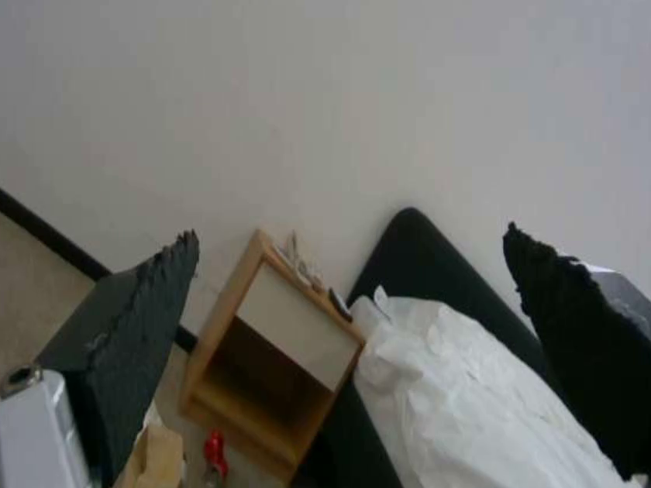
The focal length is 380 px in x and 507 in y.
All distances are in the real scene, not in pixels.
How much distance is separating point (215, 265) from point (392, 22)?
0.90 metres

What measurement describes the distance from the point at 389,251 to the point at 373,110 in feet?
1.30

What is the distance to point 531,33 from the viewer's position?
4.629 ft

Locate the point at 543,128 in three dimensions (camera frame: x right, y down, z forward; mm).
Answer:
(865, -345, 1491)

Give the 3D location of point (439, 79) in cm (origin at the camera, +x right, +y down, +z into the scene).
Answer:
(41.8, -45.5, 138.7)

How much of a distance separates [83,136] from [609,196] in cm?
203.0

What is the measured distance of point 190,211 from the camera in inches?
50.77

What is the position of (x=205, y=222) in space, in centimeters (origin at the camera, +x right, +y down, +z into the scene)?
(-41.5, -5.6, 130.5)

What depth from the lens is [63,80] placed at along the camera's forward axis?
3.764ft

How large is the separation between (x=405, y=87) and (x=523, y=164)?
0.55m

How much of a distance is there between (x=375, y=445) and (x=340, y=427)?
0.621 feet

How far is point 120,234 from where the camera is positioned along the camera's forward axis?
125.0 centimetres

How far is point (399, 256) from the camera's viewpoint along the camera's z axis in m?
1.43

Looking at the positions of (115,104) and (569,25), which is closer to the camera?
(115,104)

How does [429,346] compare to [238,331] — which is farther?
[238,331]

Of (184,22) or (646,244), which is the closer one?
(184,22)

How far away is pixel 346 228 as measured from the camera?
1.42 metres

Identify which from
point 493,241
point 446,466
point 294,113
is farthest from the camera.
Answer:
point 493,241

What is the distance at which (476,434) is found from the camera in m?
0.76

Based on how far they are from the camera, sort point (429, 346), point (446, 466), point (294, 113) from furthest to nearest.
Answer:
point (294, 113) → point (429, 346) → point (446, 466)

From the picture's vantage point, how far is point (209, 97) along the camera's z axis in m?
1.25

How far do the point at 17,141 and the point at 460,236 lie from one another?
155.0cm

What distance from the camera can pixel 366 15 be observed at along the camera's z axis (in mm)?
1302
